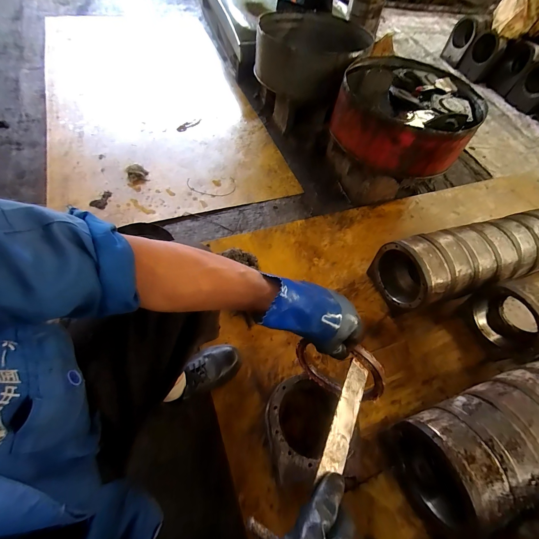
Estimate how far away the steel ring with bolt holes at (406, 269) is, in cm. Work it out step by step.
Endpoints: (389, 242), (416, 309)
True size ≈ 24.4 cm
Size in the image = √((416 - 389)² + (309 - 242)²) = 72 px
Focal length ≈ 280 px
Distance from the camera = focal length · true size / size in the image = 280 · 24.4 / 72 = 94.9 cm
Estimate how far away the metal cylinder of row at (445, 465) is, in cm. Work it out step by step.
Endpoints: (417, 413), (485, 536)
True size ≈ 33.5 cm
Size in the image = √((485 - 417)² + (536 - 413)²) = 141 px
Distance from the camera = focal length · true size / size in the image = 280 · 33.5 / 141 = 66.5 cm
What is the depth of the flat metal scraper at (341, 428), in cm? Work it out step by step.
Endpoints: (354, 357), (316, 483)
True size ≈ 17.2 cm
Size in the image = √((354 - 316)² + (483 - 357)²) = 132 px
Distance from the camera = focal length · true size / size in the image = 280 · 17.2 / 132 = 36.5 cm
